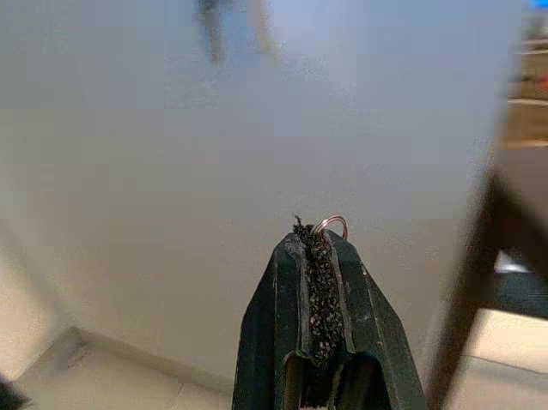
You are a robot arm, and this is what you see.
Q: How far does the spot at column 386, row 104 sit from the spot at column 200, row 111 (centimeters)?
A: 20.8cm
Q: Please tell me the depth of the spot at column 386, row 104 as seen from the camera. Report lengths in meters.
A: 0.324m
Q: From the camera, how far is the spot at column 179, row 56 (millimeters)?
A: 371mm
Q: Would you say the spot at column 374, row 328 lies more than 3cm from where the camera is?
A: yes
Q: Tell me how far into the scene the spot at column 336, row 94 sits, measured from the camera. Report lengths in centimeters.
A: 33.4cm
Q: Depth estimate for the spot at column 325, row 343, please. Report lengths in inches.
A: 2.7in
